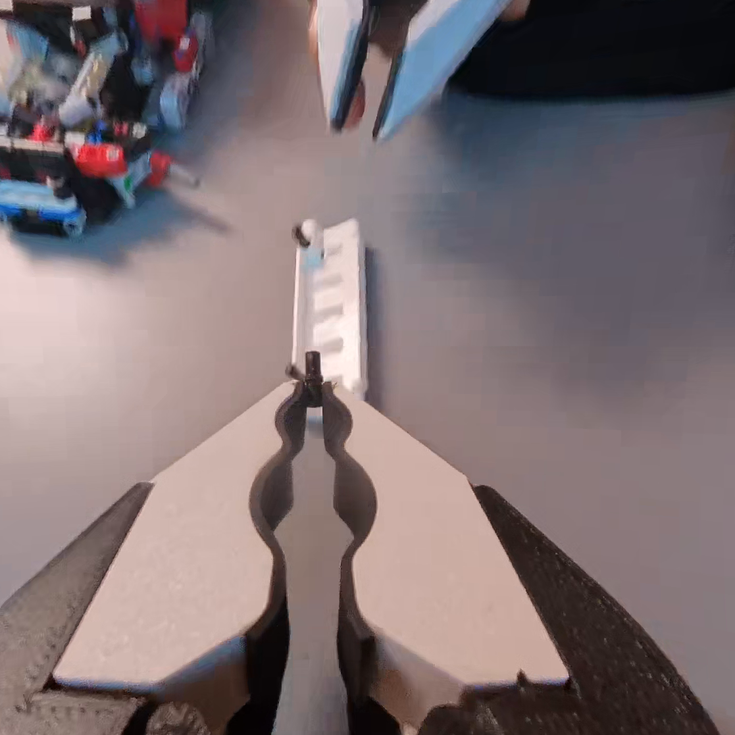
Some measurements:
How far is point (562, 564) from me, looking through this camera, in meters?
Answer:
0.080
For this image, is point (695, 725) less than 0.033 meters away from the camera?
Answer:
No.
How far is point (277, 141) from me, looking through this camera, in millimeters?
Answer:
271
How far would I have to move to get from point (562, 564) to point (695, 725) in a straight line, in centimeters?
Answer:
2.5
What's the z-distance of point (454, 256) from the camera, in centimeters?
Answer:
24.4
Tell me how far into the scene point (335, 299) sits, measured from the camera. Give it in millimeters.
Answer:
211
